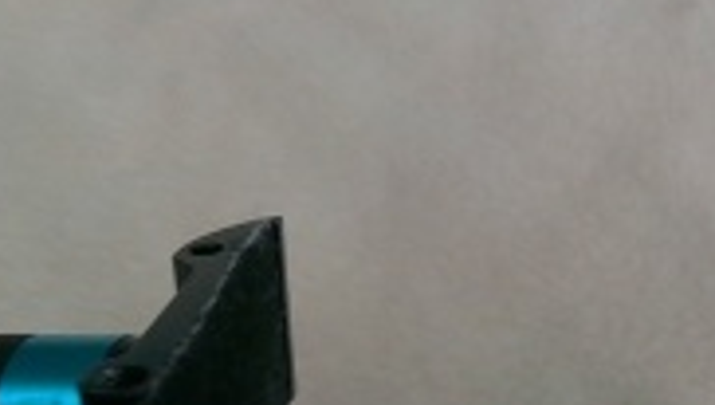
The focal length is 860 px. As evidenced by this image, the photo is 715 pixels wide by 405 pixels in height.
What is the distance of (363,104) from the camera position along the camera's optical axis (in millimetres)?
183

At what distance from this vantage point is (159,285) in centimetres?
16.7

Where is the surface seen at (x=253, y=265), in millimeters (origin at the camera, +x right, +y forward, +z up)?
(-11, 99, -7)

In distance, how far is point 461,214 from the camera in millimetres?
167

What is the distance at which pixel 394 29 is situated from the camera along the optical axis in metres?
0.193

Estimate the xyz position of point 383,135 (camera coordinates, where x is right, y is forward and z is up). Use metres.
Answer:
(0.006, 0.178, 0.014)

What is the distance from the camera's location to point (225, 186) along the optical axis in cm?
17.6

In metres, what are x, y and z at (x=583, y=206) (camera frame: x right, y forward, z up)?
(0.045, 0.165, -0.001)

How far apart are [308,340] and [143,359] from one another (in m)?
0.083

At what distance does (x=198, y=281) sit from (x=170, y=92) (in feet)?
0.353

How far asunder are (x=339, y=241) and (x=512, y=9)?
6.9 centimetres

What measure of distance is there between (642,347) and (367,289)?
0.052 m

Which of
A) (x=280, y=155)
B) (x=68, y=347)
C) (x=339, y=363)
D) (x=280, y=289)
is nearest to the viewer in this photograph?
(x=68, y=347)

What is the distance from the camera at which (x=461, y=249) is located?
16.3 centimetres

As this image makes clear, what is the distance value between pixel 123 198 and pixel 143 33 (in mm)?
44

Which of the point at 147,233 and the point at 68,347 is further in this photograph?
the point at 147,233

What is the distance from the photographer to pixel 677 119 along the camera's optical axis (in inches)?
6.81

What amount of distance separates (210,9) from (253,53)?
0.017 meters

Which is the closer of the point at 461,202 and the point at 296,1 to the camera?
the point at 461,202

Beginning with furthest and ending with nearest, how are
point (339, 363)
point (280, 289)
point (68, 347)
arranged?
point (339, 363) > point (280, 289) > point (68, 347)

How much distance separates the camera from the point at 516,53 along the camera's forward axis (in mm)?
186

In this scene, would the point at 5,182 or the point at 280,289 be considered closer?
the point at 280,289

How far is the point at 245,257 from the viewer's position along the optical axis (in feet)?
0.316
